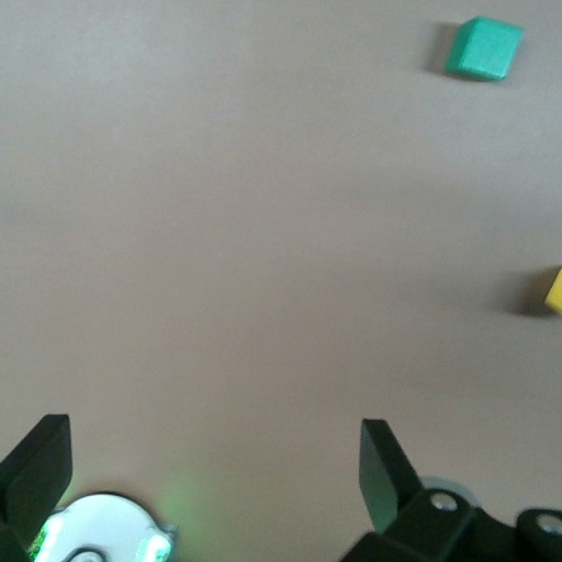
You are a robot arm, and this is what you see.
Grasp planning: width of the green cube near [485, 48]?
6.0 centimeters
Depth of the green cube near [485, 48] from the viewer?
48.7 centimeters
